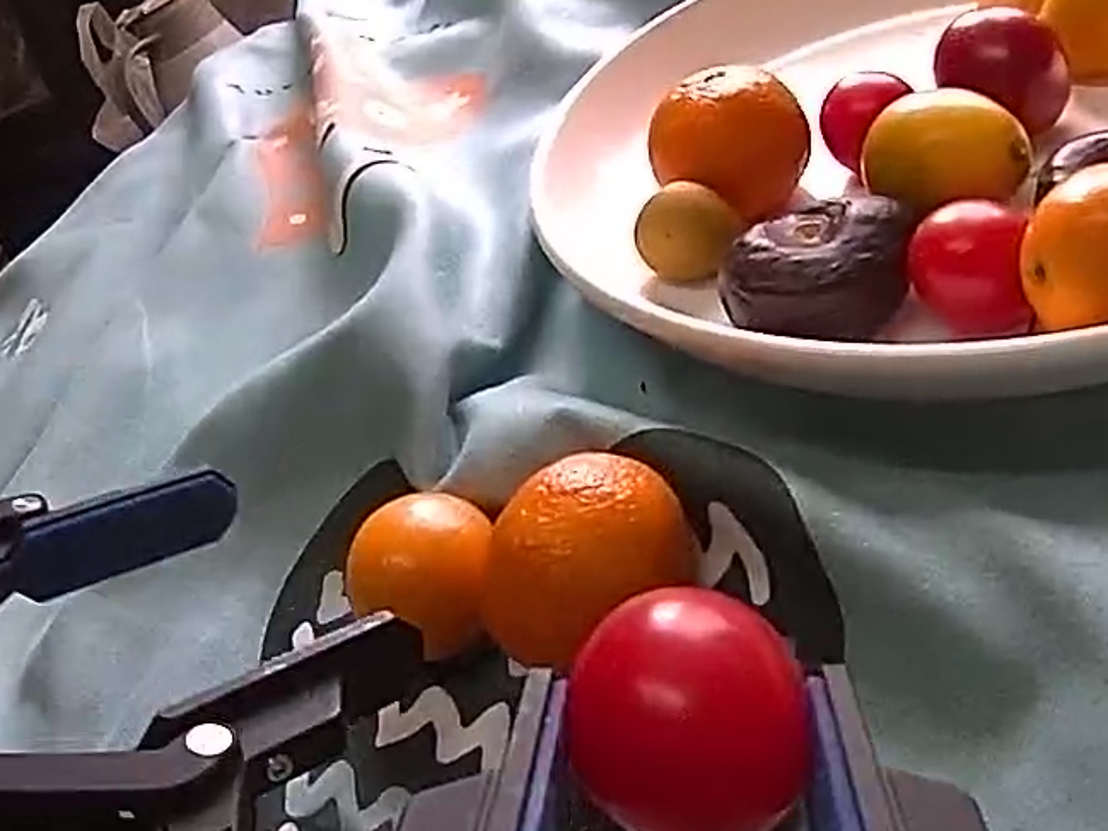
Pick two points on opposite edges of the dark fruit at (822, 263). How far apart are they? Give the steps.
Actual span ≈ 4.1 cm
Edge pixels: (726, 255), (906, 270)
Span in the image = √((906 - 726)² + (270 - 255)²) = 181 px
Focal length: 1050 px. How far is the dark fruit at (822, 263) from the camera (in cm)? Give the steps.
Distance from the camera = focal length · actual span / span in the image = 1050 · 4.1 / 181 = 23.8 cm
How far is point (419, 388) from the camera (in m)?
0.251
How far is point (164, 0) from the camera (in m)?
0.947
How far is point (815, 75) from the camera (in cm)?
34.2
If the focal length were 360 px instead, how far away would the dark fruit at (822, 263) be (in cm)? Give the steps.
Distance from the camera = focal length · actual span / span in the image = 360 · 4.1 / 181 = 8.2 cm
